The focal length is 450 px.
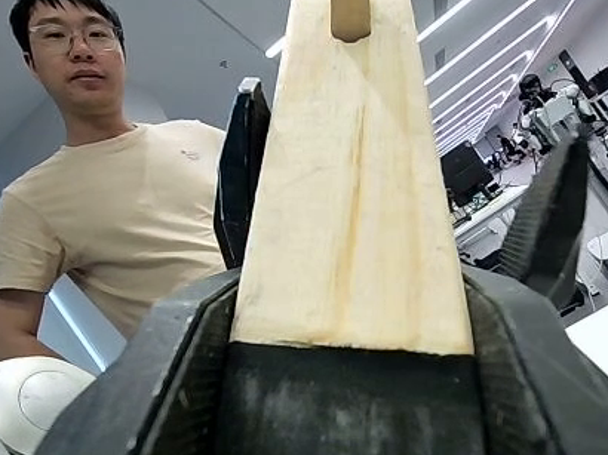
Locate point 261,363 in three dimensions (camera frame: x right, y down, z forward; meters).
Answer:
(-0.007, 0.022, 0.073)

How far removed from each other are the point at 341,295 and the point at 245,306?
1.6 cm

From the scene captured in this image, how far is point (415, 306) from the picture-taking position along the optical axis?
0.073 metres

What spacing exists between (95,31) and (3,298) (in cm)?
56.5

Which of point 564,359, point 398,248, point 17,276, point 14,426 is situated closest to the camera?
point 564,359

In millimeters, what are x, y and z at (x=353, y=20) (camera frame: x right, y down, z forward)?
(12, -50, 112)

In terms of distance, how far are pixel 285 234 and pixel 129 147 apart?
40.48 inches

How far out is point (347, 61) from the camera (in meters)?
0.110

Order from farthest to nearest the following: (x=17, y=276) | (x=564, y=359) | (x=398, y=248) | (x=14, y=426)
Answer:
1. (x=17, y=276)
2. (x=14, y=426)
3. (x=398, y=248)
4. (x=564, y=359)

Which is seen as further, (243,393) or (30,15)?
(30,15)

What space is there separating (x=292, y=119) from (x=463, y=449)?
0.246 feet

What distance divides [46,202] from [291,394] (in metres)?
1.046

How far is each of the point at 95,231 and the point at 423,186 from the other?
984mm

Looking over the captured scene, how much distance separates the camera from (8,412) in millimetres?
267

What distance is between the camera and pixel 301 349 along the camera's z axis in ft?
0.239

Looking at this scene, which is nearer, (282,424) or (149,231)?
(282,424)

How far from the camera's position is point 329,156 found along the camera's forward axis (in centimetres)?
9.6

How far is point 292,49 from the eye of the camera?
116mm

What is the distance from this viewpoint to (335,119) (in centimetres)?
10.2

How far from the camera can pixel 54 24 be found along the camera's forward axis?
98.1cm

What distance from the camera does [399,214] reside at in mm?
85

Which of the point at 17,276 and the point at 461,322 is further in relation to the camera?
the point at 17,276

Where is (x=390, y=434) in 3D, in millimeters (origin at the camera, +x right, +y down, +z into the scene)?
(13, 31, 66)
